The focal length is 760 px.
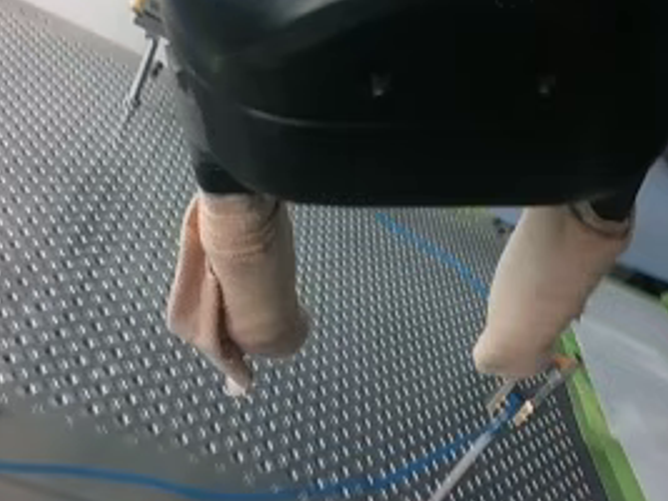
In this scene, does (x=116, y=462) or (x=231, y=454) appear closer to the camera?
(x=116, y=462)

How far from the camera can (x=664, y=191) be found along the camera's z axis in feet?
4.800

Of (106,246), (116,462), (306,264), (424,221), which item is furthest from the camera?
(424,221)

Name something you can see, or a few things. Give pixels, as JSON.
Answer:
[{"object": "cable", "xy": [191, 492]}, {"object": "slim post", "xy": [491, 434]}]

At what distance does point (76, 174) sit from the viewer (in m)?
0.712

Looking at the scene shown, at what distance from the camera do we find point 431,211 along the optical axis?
3.428ft

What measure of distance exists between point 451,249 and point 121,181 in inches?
16.90

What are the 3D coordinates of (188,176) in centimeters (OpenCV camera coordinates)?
(-15.3, -7.8, 80.9)

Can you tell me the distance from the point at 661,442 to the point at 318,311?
41.4cm

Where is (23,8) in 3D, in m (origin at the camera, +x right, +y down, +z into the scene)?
(-0.385, -0.299, 0.970)

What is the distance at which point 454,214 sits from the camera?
1.080 meters

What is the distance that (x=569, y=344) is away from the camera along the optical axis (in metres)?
0.899

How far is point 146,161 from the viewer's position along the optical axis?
79.1 cm

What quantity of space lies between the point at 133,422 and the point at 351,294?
0.309m

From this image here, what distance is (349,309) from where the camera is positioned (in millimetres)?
733

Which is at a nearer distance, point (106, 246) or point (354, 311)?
point (106, 246)

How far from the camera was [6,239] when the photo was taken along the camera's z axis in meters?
0.590

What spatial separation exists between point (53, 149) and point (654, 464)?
0.669m
